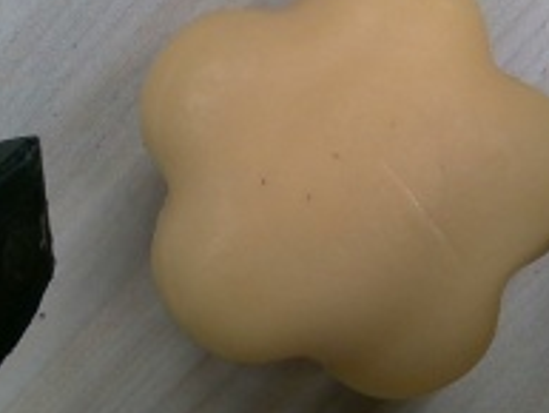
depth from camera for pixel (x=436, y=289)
0.084 m

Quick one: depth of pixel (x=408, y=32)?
0.079 m

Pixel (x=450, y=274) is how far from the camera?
0.083 m

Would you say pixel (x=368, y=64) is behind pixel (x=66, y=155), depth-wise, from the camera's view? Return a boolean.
false

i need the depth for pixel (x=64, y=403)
0.120 m

